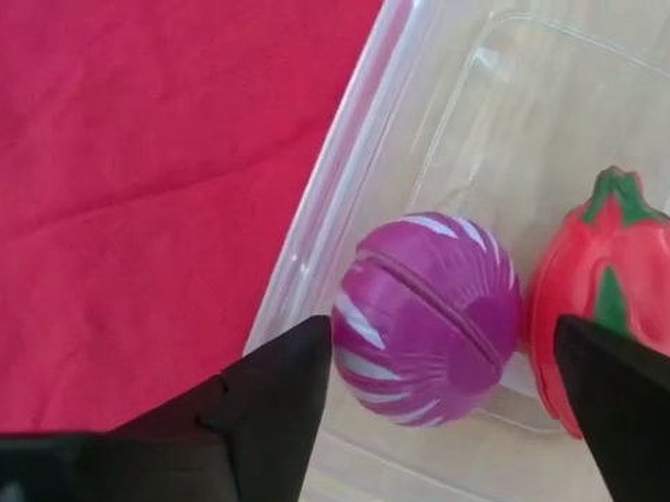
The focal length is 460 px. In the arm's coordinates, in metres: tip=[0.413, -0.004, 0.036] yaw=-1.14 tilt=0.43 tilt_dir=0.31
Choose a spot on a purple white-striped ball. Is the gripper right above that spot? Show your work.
Purple white-striped ball: pixel (428, 319)
Going straight down, the gripper lands at: (447, 339)
Gap right in the image ≈ -0.005 m
Gap up in the image ≈ 0.006 m
Image right, in the arm's axes = (cos(yaw), sin(yaw)) = (cos(-1.14), sin(-1.14)) = (0.418, -0.909)
Image up, in the arm's axes = (-sin(yaw), cos(yaw)) = (0.909, 0.418)
Move = gap right * image right + gap up * image up = -0.005 * (0.418, -0.909) + 0.006 * (0.909, 0.418) = (0.003, 0.007) m
Goal = tip + move = (0.413, -0.004) + (0.003, 0.007) = (0.416, 0.003) m
Length of the move = sqrt(0.003^2 + 0.007^2) = 0.008 m
Lined up (within 0.02 m)? 0.008 < 0.02, so yes
